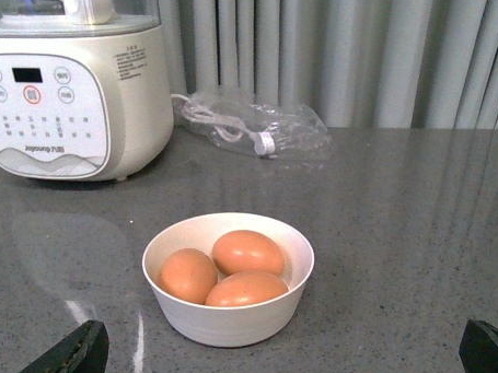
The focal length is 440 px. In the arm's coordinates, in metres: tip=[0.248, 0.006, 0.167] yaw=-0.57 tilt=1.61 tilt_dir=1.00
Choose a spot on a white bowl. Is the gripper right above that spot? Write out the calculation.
White bowl: pixel (230, 322)
Where the gripper would land: below the image
Gap right in the image ≈ -0.018 m
Gap up in the image ≈ 0.131 m
Image right, in the arm's axes = (cos(yaw), sin(yaw)) = (cos(-0.57), sin(-0.57)) = (0.842, -0.540)
Image up, in the arm's axes = (-sin(yaw), cos(yaw)) = (0.540, 0.842)
Move = gap right × image right + gap up × image up = -0.018 × (0.842, -0.540) + 0.131 × (0.540, 0.842) = (0.056, 0.120) m
Goal = tip + move = (0.248, 0.006) + (0.056, 0.120) = (0.304, 0.126) m
Length of the move = √(0.056² + 0.120²) = 0.132 m
Lined up (within 0.02 m)? 0.132 ≥ 0.02, so no
